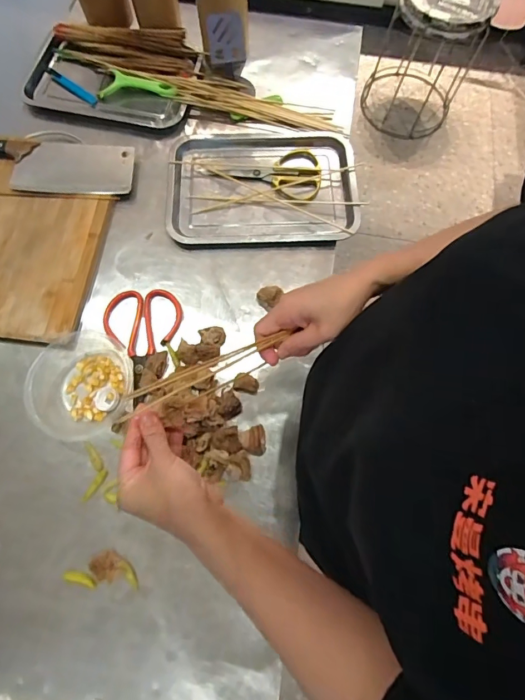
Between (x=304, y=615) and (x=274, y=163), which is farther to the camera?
(x=274, y=163)

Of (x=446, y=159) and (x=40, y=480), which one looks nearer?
(x=40, y=480)

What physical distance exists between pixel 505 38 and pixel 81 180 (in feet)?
5.869

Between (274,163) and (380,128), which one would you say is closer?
(274,163)

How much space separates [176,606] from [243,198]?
0.548 metres

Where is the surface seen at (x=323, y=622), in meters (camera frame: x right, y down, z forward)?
(0.042, 0.181, 0.330)

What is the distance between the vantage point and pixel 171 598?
0.544 metres

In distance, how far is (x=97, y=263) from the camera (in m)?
0.626

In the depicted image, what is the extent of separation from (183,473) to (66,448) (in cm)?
28.5

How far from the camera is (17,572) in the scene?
0.552 metres

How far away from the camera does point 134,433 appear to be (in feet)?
1.335

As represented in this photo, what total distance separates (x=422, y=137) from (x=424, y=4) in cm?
49.5

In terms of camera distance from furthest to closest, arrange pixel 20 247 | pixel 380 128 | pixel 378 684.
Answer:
1. pixel 380 128
2. pixel 20 247
3. pixel 378 684

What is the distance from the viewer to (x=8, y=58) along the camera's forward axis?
1349mm

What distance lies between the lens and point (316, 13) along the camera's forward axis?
179.2 cm

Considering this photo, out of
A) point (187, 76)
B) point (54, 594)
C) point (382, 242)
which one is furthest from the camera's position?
point (382, 242)

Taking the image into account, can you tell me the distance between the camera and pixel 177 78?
2.268ft

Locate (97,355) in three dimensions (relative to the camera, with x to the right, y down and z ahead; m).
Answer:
(-0.231, 0.003, 0.602)

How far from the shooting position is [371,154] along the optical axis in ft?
5.131

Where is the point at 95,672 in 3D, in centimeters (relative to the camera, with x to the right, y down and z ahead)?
(-17.8, 33.3, 51.8)

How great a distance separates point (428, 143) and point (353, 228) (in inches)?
47.35

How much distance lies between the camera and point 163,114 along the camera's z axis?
0.704 metres

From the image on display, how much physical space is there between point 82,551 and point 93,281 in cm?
34.7
